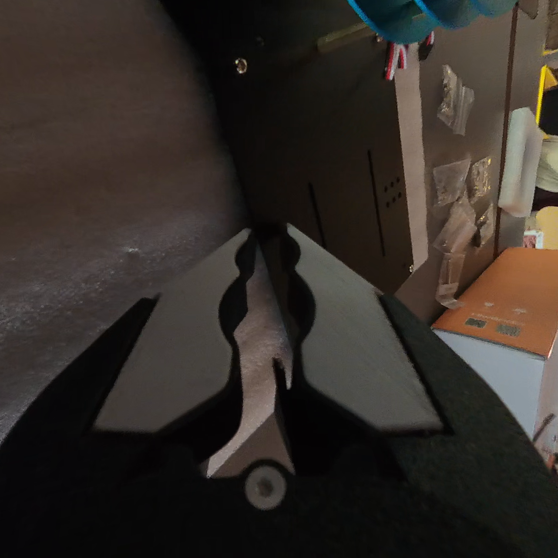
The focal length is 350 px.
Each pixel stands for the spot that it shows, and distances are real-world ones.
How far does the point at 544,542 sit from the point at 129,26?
149 millimetres

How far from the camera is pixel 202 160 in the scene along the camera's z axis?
5.05 inches

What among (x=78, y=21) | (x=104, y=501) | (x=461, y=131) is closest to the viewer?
(x=104, y=501)

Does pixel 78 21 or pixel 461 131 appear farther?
pixel 461 131

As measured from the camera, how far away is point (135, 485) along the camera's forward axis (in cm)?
5.3

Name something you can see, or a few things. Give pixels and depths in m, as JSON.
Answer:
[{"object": "black plate", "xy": [214, 3], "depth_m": 0.112}, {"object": "orange box", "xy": [506, 298], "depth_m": 0.356}]

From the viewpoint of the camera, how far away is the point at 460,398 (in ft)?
0.232

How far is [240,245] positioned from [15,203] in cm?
6.3

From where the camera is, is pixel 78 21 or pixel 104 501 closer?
pixel 104 501

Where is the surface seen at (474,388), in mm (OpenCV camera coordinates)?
(39, 22, 73)

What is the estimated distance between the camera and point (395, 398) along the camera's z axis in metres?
0.070

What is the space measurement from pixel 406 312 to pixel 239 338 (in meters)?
0.085

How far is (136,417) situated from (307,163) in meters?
0.128

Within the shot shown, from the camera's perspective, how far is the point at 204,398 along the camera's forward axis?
0.227 ft

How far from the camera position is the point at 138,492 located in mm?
52

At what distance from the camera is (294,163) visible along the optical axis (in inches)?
6.00

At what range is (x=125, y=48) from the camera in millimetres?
102

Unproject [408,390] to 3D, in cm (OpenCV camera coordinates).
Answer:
(2.6, 2.2, 7.2)
